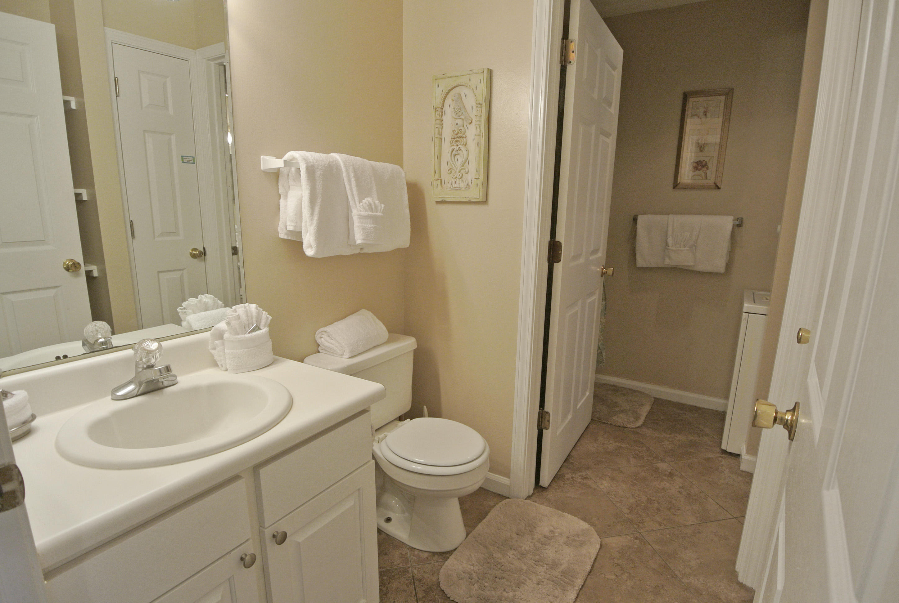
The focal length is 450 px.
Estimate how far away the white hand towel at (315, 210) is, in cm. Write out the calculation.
Endpoints: (320, 153), (320, 257)
Actual size ≈ 34.9 cm
Size in the image = 257 - 153 = 104 px
Distance from the camera = focal length · actual size / size in the image = 450 · 34.9 / 104 = 151.0 cm
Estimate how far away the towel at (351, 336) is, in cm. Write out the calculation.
Endpoints: (319, 350), (381, 322)
Actual size ≈ 27.4 cm
Size in the image = √((381 - 319)² + (350 - 322)²) = 68 px
Distance from the camera = focal length · actual size / size in the image = 450 · 27.4 / 68 = 181.3 cm
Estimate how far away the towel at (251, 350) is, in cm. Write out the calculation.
Endpoints: (225, 353), (272, 348)
Actual size ≈ 13.4 cm
Size in the image = √((272 - 225)² + (353 - 348)²) = 47 px
Distance from the camera = focal length · actual size / size in the image = 450 · 13.4 / 47 = 128.3 cm
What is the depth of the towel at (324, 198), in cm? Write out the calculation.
Endpoints: (318, 152), (318, 257)
Actual size ≈ 35.0 cm
Size in the image = 257 - 152 = 105 px
Distance from the camera = focal length · actual size / size in the image = 450 · 35.0 / 105 = 150.0 cm
